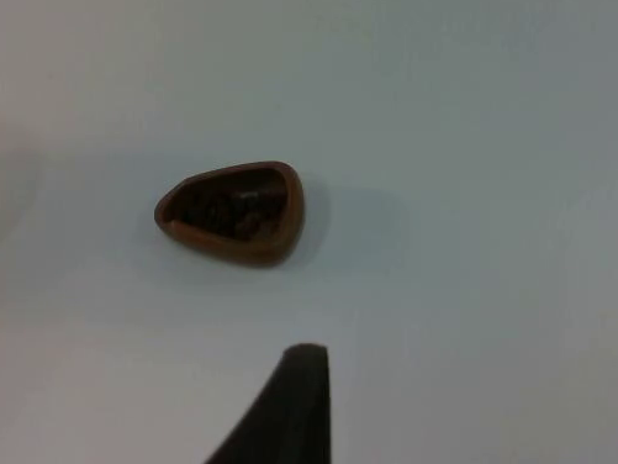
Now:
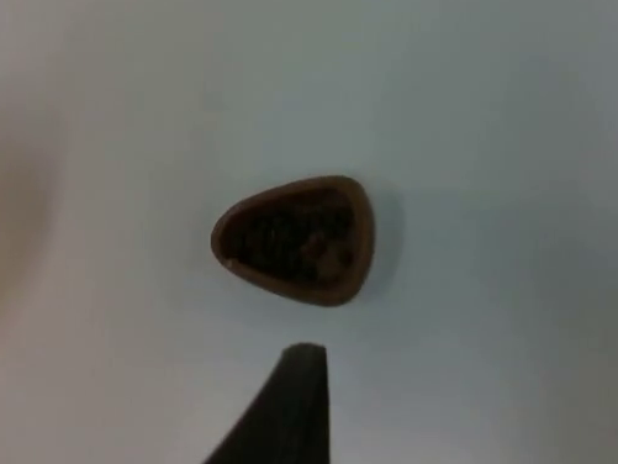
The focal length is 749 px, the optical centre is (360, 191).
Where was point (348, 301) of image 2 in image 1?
[277, 265]
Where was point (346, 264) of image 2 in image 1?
[277, 235]
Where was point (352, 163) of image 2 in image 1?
[289, 165]
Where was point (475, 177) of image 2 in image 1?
[396, 177]
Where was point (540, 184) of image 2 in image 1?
[452, 183]
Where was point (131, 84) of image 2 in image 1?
[99, 104]
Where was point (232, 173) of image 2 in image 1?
[181, 169]
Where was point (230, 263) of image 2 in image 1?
[172, 224]
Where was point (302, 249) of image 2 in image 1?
[238, 225]
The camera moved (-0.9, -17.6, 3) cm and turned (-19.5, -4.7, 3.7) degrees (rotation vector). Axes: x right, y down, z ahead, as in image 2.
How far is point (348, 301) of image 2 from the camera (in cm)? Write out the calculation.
Match in image 1: (277, 265)
Lens distortion: small
Corrected for the turn = (277, 265) rotated by (19.5, 4.7, -3.7) degrees = (335, 10)
Parallax in y = 10 - 301 = -291 px
Pixels from centre = 10 - 191 = -181 px
Depth = (focal length * move down - pixels from centre * move ahead) / parallax = (749 * (-17.6) - (-181) * 3) / (-291) = (-13182.4 - (-543)) / (-291) = -12639.4 / (-291) = 43.4 cm
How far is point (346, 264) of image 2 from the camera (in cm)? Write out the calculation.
Match in image 1: (277, 235)
Lens distortion: small
Corrected for the turn = (277, 235) rotated by (19.5, 4.7, -3.7) degrees = (332, -22)
Parallax in y = -22 - 264 = -286 px
Pixels from centre = -22 - 191 = -213 px
Depth = (focal length * move down - pixels from centre * move ahead) / parallax = (749 * (-17.6) - (-213) * 3) / (-286) = (-13182.4 - (-639)) / (-286) = -12543.4 / (-286) = 43.9 cm
